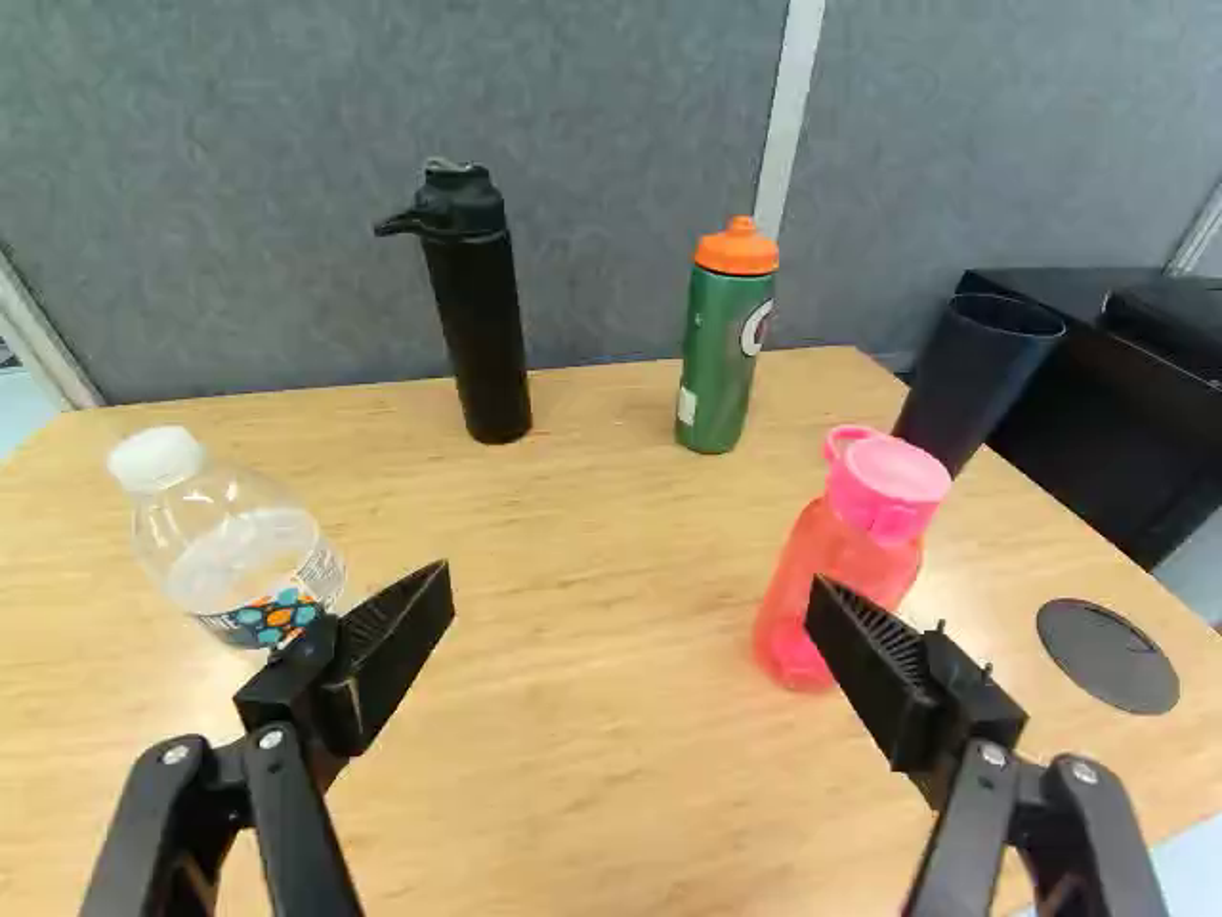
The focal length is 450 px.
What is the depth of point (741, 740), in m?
0.277
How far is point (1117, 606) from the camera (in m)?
0.357
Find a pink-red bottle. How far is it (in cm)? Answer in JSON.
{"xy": [860, 533], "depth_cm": 21.2}
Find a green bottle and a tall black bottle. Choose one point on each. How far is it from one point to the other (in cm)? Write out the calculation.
Green bottle: at (736, 258), depth ≈ 36.9 cm
Tall black bottle: at (455, 214), depth ≈ 34.8 cm
Offset in the image plane ≈ 22.2 cm
Depth offset = 36.9 - 34.8 = 2.1 cm
Total distance = sqrt(offset in the image plane^2 + depth offset^2) = sqrt(22.2^2 + 2.1^2) = 22.3 cm
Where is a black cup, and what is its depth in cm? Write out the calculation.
Location: (990, 339)
Edges: (928, 340), (1013, 402)
Size in the image = sqrt((1013 - 928)^2 + (402 - 340)^2) = 105 px
Actual size ≈ 8.6 cm
Depth = focal length * actual size / size in the image = 450 * 8.6 / 105 = 36.9 cm
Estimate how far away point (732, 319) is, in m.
0.394
